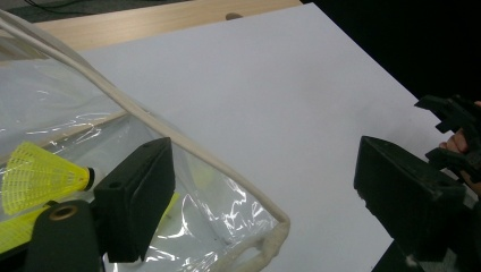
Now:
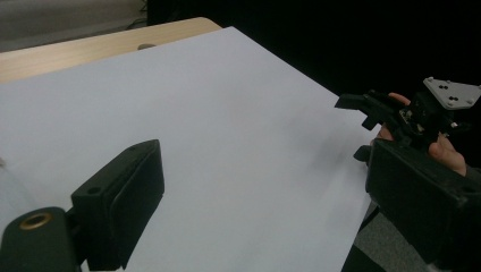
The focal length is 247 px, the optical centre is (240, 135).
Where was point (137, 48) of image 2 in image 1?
[225, 17]
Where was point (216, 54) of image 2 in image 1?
[295, 32]
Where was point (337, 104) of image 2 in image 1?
[418, 104]
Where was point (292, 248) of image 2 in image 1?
[348, 224]
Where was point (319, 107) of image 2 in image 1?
[388, 100]
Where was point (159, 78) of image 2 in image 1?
[245, 51]
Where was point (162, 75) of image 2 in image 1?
[248, 48]
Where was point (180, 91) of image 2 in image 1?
[263, 66]
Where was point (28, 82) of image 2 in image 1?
[143, 42]
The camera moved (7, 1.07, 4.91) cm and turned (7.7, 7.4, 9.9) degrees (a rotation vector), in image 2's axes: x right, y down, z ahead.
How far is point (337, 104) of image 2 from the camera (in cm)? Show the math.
Same point in image 1: (418, 104)
Lens distortion: small
With the camera's turn undone = (418, 104) rotated by (-7.7, -7.4, -9.9) degrees = (367, 114)
Parallax in x = 367 - 337 = 30 px
Pixels from centre = 367 - 240 = 127 px
Depth = (focal length * move right - pixels from centre * move ahead) / parallax = (247 * 7 - 127 * 4.91) / 30 = (1729 - 623.57) / 30 = 1105.43 / 30 = 36.8 cm
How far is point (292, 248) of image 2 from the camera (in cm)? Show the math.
Same point in image 1: (348, 224)
Lens distortion: small
With the camera's turn undone = (348, 224) rotated by (-7.7, -7.4, -9.9) degrees = (333, 240)
Parallax in x = 333 - 292 = 41 px
Pixels from centre = 333 - 240 = 93 px
Depth = (focal length * move right - pixels from centre * move ahead) / parallax = (247 * 7 - 93 * 4.91) / 41 = (1729 - 456.63) / 41 = 1272.37 / 41 = 31.0 cm
